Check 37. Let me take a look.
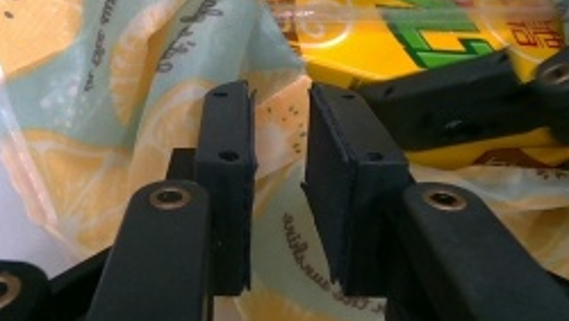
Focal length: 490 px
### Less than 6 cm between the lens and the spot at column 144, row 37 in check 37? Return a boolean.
false

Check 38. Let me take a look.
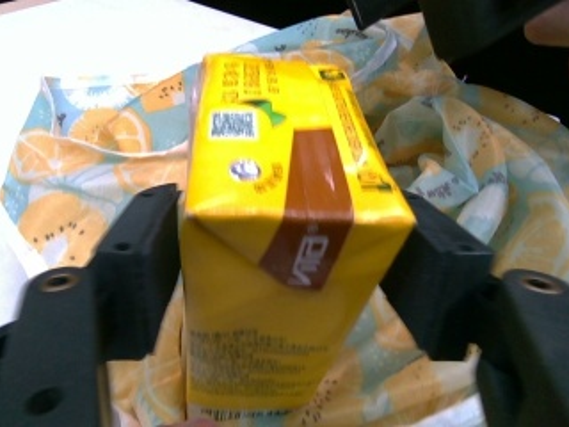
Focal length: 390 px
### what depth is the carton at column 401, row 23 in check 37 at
The carton at column 401, row 23 in check 37 is at a depth of 13.8 cm.

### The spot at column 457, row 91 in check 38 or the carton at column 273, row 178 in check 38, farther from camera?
From the camera's viewpoint, the farther of the spot at column 457, row 91 in check 38 and the carton at column 273, row 178 in check 38 is the spot at column 457, row 91 in check 38.

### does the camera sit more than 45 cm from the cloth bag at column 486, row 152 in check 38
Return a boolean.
false

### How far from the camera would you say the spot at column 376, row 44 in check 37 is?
The scene depth at the spot at column 376, row 44 in check 37 is 13.2 cm.

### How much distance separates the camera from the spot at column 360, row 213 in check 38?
The image puts the spot at column 360, row 213 in check 38 at a depth of 7.0 cm.

